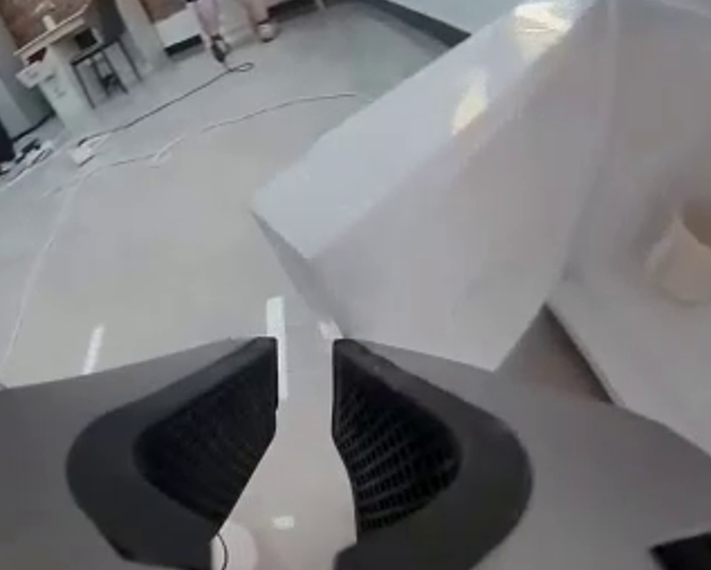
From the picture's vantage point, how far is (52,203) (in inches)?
41.68

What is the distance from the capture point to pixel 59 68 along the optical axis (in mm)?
1861

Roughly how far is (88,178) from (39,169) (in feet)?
2.713

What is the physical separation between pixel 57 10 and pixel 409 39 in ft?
11.699

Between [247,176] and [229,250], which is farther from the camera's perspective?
[247,176]

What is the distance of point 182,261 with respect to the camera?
0.688 meters

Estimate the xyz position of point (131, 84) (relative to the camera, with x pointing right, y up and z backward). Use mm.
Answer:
(-1918, 1621, -2158)

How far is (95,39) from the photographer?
2002 mm

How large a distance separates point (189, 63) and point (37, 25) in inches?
84.84

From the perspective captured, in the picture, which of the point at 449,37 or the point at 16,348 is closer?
the point at 16,348

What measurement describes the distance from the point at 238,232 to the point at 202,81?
4.699 ft

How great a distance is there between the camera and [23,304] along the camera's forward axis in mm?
710

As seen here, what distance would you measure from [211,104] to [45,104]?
117.33 inches

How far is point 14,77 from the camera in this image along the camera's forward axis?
1.914 meters

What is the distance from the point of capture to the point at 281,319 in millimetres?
559

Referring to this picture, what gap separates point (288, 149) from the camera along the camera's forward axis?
2.832ft

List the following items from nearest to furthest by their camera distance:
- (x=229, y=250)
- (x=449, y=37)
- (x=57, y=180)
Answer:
1. (x=229, y=250)
2. (x=449, y=37)
3. (x=57, y=180)

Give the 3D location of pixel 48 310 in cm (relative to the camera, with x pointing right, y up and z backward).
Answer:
(-75.4, -11.8, -68.0)

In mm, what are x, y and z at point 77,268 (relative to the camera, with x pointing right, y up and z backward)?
(-743, 0, -758)

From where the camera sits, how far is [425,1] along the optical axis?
1.028 metres

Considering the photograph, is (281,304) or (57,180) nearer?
(281,304)

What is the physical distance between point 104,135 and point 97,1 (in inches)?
49.81

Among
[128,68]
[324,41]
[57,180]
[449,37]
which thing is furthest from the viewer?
[128,68]
